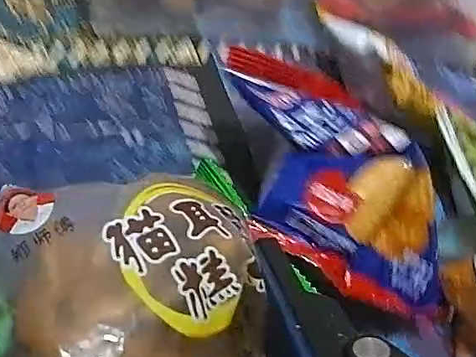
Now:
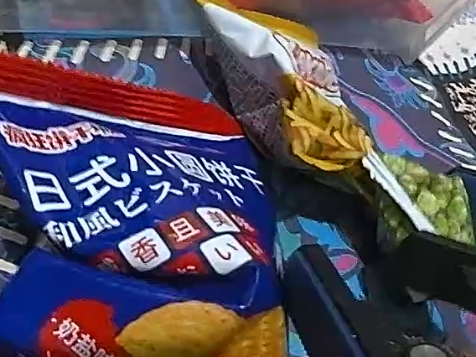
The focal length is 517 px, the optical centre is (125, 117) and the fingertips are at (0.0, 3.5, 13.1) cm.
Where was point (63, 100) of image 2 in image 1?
[265, 77]
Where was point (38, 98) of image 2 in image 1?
[252, 75]
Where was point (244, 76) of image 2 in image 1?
[355, 69]
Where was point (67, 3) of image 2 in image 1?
[220, 16]
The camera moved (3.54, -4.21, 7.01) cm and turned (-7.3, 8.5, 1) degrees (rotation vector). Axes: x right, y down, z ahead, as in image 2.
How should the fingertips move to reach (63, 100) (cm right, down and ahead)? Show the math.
In image 1: (265, 77)
Lens distortion: small
Without the rotation = (265, 77) rotated by (7.3, -8.5, -1) degrees = (186, 10)
Disparity in x = 186 - 63 = 123 px
Pixels from centre = 186 - 125 = 61 px
Depth = (focal length × move right - pixels from centre × move ahead) / disparity = (517 × 3.54 - 61 × 7.01) / 123 = (1830.18 - 427.61) / 123 = 1402.57 / 123 = 11.4 cm
Right of the camera = (x - centre x) × depth / focal length = (63 - 125) × 11.4 / 517 = -1.4 cm
Down from the camera = (y - centre y) × depth / focal length = (100 - 117) × 11.4 / 517 = -0.4 cm
From the fingertips = (right, down, depth) - fingertips = (-1.4, -0.4, 11.4) - (0.0, 3.5, 13.1) = (-1.4, -3.9, -1.7) cm
Between the fingers? no
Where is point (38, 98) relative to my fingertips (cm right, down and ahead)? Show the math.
In image 1: (252, 75)
Lens distortion: small
Without the rotation = (252, 75) rotated by (7.3, -8.5, -1) degrees = (173, 8)
Disparity in x = 173 - 38 = 135 px
Pixels from centre = 173 - 125 = 48 px
Depth = (focal length × move right - pixels from centre × move ahead) / disparity = (517 × 3.54 - 48 × 7.01) / 135 = (1830.18 - 336.48) / 135 = 1493.7 / 135 = 11.1 cm
Right of the camera = (x - centre x) × depth / focal length = (38 - 125) × 11.1 / 517 = -1.9 cm
Down from the camera = (y - centre y) × depth / focal length = (98 - 117) × 11.1 / 517 = -0.4 cm
From the fingertips = (right, down, depth) - fingertips = (-1.9, -0.4, 11.1) - (0.0, 3.5, 13.1) = (-1.9, -3.9, -2.0) cm
Between the fingers? no
